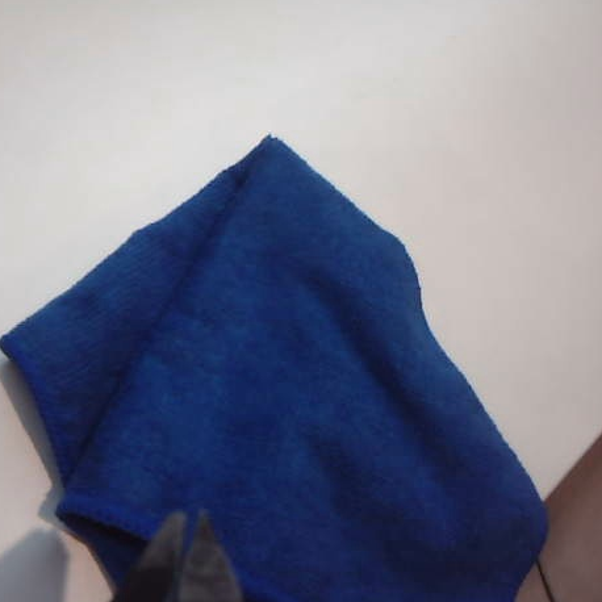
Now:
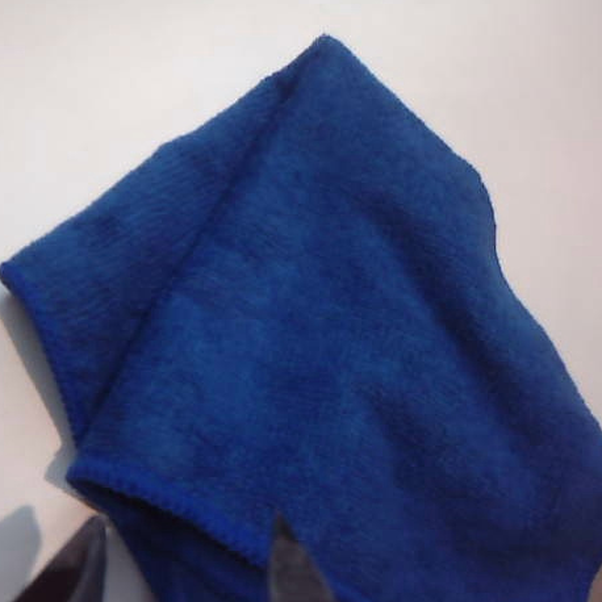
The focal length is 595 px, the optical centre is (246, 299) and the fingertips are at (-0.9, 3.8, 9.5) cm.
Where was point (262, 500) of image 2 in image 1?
[218, 526]
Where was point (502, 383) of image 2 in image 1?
[424, 422]
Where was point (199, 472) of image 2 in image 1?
[165, 504]
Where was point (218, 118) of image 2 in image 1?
[183, 207]
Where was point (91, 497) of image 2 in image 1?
[77, 530]
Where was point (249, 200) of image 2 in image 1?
[207, 275]
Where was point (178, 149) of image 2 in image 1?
[148, 234]
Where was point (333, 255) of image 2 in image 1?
[278, 319]
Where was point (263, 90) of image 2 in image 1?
[220, 181]
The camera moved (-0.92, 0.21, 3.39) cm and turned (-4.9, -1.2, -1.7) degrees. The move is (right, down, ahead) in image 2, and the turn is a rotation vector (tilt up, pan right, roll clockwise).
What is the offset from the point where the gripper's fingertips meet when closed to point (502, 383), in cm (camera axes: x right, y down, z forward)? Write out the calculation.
Same point in image 1: (424, 422)
Lens distortion: small
Without the rotation = (424, 422) rotated by (4.9, 1.2, 1.7) degrees = (432, 376)
Disparity in x = 432 - 502 = -70 px
Pixels from centre = 432 - 246 = 186 px
Depth = (focal length · move right - pixels from centre · move ahead) / disparity = (595 · (-0.92) - 186 · 3.39) / (-70) = (-547.4 - 630.54) / (-70) = -1177.94 / (-70) = 16.8 cm
Right of the camera = (x - centre x) · depth / focal length = (502 - 246) · 16.8 / 595 = 7.2 cm
Down from the camera = (y - centre y) · depth / focal length = (383 - 299) · 16.8 / 595 = 2.4 cm
Offset = (right, down, depth) - fingertips = (7.2, 2.4, 16.8) - (-0.9, 3.8, 9.5) = (8.1, -1.4, 7.3) cm
Would the fingertips close on that exact spot? no
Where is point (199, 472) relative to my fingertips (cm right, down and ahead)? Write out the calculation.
Same point in image 1: (165, 504)
Lens distortion: small
Without the rotation = (165, 504) rotated by (4.9, 1.2, 1.7) degrees = (174, 446)
Disparity in y = 446 - 472 = -26 px
Pixels from centre = 446 - 299 = 147 px
Depth = (focal length · move down - pixels from centre · move ahead) / disparity = (595 · 0.21 - 147 · 3.39) / (-26) = (124.95 - 498.33) / (-26) = -373.38 / (-26) = 14.4 cm
Right of the camera = (x - centre x) · depth / focal length = (199 - 246) · 14.4 / 595 = -1.1 cm
Down from the camera = (y - centre y) · depth / focal length = (472 - 299) · 14.4 / 595 = 4.2 cm
Offset = (right, down, depth) - fingertips = (-1.1, 4.2, 14.4) - (-0.9, 3.8, 9.5) = (-0.2, 0.4, 4.9) cm
Would the fingertips close on that exact spot? no
